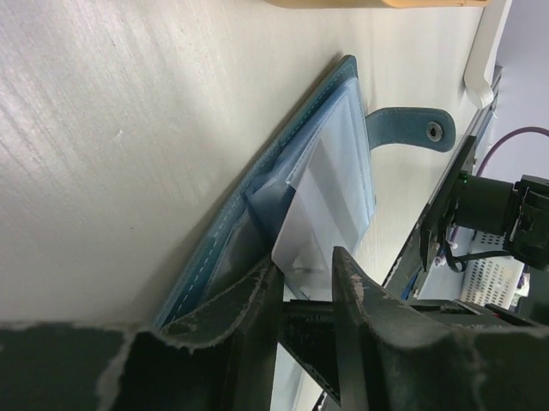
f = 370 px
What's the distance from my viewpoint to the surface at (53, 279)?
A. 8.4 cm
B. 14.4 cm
A

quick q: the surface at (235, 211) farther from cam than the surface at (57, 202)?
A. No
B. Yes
B

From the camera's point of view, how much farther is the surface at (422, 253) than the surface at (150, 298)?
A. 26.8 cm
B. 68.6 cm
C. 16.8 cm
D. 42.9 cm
A

